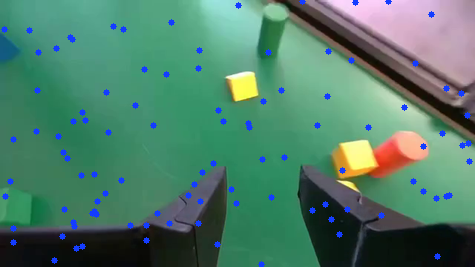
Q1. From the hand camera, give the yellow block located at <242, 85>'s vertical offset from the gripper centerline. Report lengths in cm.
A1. up by 0.8

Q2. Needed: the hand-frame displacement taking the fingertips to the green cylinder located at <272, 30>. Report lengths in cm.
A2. right by 2.6, up by 7.1 and forward by 22.3

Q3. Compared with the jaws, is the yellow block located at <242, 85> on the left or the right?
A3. left

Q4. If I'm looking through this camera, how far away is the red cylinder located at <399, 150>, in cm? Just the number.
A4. 21.4

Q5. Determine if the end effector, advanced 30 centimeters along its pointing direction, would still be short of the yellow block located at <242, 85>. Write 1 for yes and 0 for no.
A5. 0

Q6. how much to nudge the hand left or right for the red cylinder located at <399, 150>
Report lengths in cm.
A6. right by 13.0

